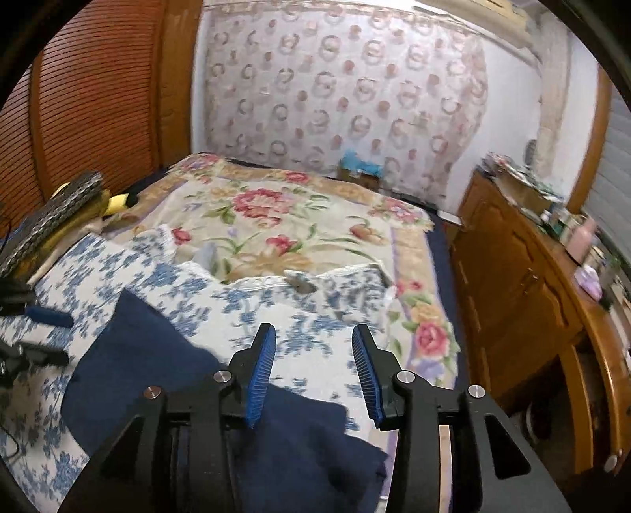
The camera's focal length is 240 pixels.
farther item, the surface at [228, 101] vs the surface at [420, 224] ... surface at [228, 101]
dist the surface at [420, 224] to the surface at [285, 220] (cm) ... 63.4
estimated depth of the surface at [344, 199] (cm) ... 111.2
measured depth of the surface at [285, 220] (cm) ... 90.6
